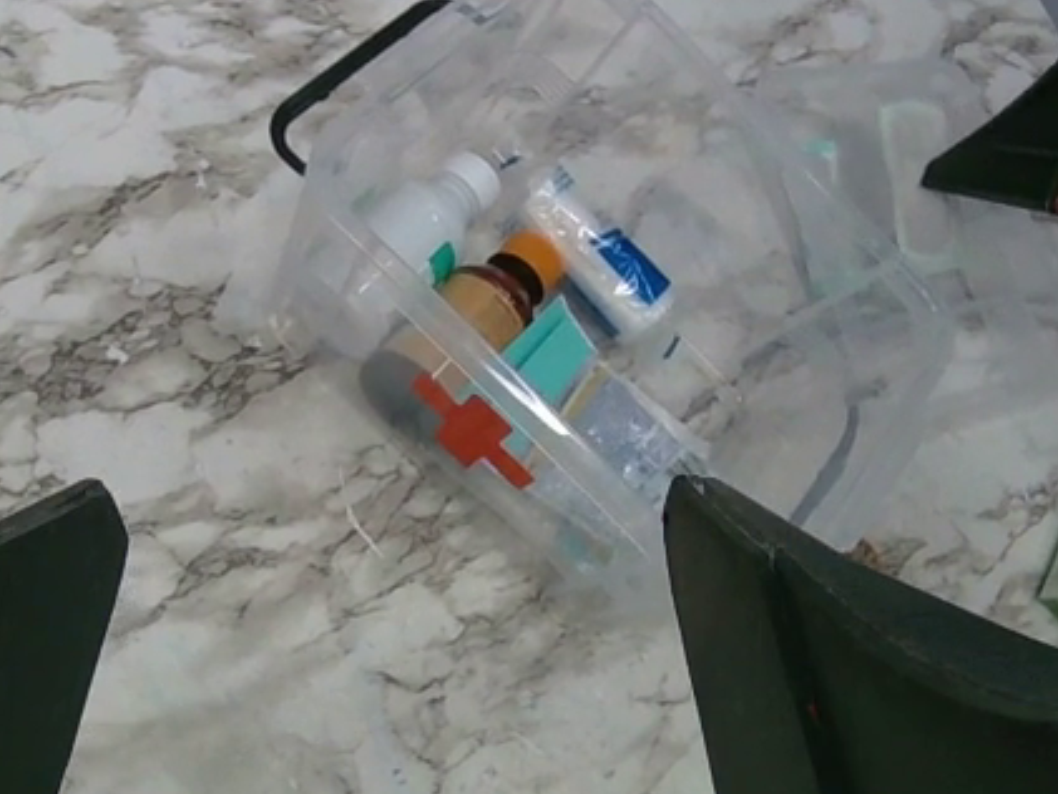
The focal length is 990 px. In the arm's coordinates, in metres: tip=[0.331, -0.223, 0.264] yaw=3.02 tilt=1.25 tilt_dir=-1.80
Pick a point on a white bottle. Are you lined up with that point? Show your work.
White bottle: pixel (420, 219)
Where the gripper would land, going straight down: (213, 649)
Offset right in the image ≈ 0.065 m
Offset up in the image ≈ 0.166 m
Image right, in the arm's axes = (cos(yaw), sin(yaw)) = (cos(3.02), sin(3.02)) = (-0.993, 0.121)
Image up, in the arm's axes = (-sin(yaw), cos(yaw)) = (-0.121, -0.993)
Move = offset right × image right + offset up × image up = 0.065 × (-0.993, 0.121) + 0.166 × (-0.121, -0.993) = (-0.085, -0.157) m
Goal = tip + move = (0.331, -0.223) + (-0.085, -0.157) = (0.246, -0.380) m
Distance to move = √((-0.085)² + (-0.157)²) = 0.179 m
Lined up (within 0.02 m)? 0.179 ≥ 0.02, so no
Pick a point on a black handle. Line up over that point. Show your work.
Black handle: pixel (310, 94)
Where the gripper would land, going straight down: (213, 649)
Offset right in the image ≈ 0.012 m
Offset up in the image ≈ 0.191 m
Image right, in the arm's axes = (cos(yaw), sin(yaw)) = (cos(3.02), sin(3.02)) = (-0.993, 0.121)
Image up, in the arm's axes = (-sin(yaw), cos(yaw)) = (-0.121, -0.993)
Move = offset right × image right + offset up × image up = 0.012 × (-0.993, 0.121) + 0.191 × (-0.121, -0.993) = (-0.035, -0.188) m
Goal = tip + move = (0.331, -0.223) + (-0.035, -0.188) = (0.296, -0.411) m
Distance to move = √((-0.035)² + (-0.188)²) = 0.191 m
Lined up to begin with (within 0.02 m)? 0.191 ≥ 0.02, so no
